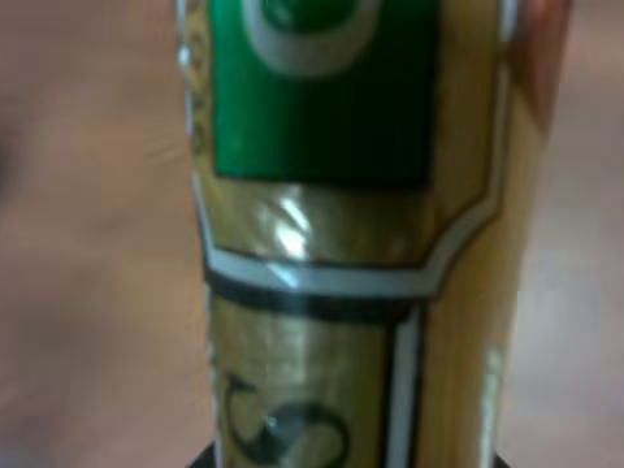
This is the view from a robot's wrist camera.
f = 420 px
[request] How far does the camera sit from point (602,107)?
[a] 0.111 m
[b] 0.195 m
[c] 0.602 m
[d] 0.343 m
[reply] d
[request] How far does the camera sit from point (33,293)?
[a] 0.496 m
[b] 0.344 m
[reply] a
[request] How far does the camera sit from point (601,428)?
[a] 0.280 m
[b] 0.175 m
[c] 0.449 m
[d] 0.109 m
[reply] a
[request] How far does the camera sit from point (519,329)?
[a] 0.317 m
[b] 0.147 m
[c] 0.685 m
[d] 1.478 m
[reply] a
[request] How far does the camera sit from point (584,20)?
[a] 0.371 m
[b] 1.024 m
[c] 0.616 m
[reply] a
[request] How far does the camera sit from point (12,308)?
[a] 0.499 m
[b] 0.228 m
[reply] a
